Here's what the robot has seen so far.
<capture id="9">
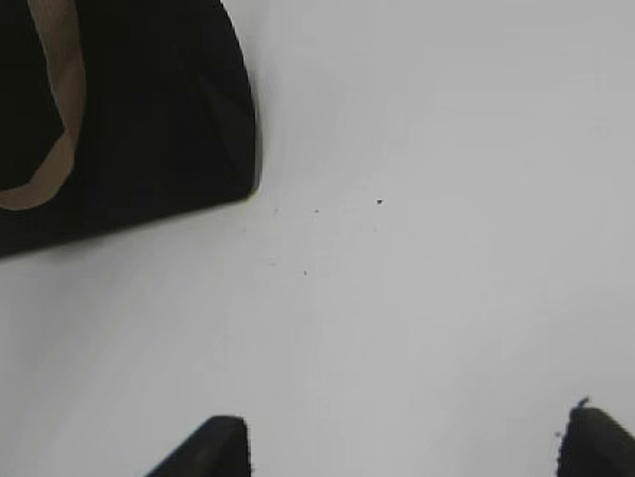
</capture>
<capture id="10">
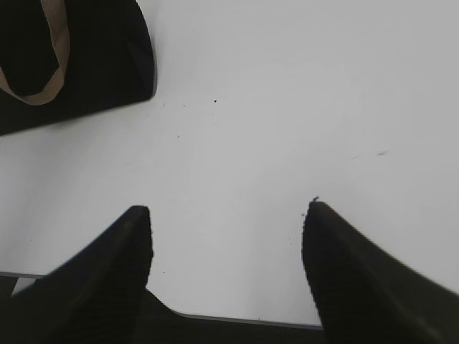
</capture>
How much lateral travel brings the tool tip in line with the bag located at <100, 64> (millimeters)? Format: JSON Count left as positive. {"left_mm": 154}
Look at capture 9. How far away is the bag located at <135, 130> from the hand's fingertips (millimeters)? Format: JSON {"estimate_mm": 397}
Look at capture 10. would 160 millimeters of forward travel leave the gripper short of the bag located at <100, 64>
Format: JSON {"estimate": true}
